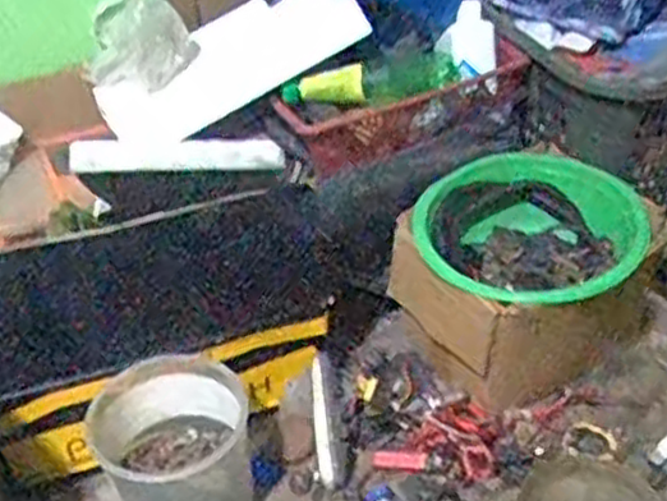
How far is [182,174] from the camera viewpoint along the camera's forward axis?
2.895 feet

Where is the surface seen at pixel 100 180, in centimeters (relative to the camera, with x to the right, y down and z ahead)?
(-22.4, -6.6, 88.0)

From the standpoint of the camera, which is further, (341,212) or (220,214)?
(341,212)

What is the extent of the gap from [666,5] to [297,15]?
0.46 meters

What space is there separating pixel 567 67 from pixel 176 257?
0.60 meters

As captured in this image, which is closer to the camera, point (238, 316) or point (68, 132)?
point (238, 316)

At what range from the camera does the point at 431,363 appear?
1109mm

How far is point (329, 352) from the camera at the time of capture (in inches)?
42.45

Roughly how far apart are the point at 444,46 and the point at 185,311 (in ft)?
1.48

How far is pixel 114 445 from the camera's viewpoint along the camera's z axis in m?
1.02

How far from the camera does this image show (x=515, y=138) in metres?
1.19

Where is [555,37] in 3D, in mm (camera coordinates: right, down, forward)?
(290, -277, 1191)

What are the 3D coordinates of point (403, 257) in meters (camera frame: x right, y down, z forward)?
(0.084, 0.009, 1.087)

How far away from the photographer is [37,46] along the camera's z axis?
1.10m

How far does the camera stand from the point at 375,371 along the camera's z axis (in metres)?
1.09

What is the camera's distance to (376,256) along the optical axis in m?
1.11

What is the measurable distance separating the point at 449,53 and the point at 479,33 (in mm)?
46

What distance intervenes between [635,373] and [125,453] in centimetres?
64.9

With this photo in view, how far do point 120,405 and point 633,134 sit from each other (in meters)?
0.79

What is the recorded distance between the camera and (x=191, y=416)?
1.01 meters

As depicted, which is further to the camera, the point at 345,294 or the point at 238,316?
the point at 345,294
